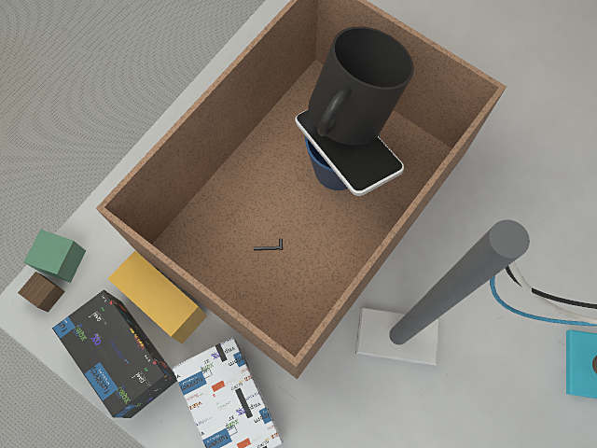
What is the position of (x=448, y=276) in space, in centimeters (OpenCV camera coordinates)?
(11.0, 3.9, 42.9)

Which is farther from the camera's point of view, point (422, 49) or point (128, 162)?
point (128, 162)

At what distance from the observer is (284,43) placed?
724mm

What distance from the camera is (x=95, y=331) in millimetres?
655

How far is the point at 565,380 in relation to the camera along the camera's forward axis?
2.322ft

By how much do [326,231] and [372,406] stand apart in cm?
22.4

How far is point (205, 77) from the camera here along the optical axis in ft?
2.77

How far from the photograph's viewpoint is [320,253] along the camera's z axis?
0.76m

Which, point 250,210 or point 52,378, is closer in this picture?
point 250,210

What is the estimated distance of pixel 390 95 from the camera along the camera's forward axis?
1.978 feet

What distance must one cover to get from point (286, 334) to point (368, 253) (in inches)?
5.84

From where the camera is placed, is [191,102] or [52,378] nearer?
[191,102]

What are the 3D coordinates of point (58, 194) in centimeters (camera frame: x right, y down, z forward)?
(-72.9, -8.9, 177.3)

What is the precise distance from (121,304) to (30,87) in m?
1.45

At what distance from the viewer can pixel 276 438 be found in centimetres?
62.7

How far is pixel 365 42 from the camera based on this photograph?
0.65 meters

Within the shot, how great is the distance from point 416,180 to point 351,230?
114mm
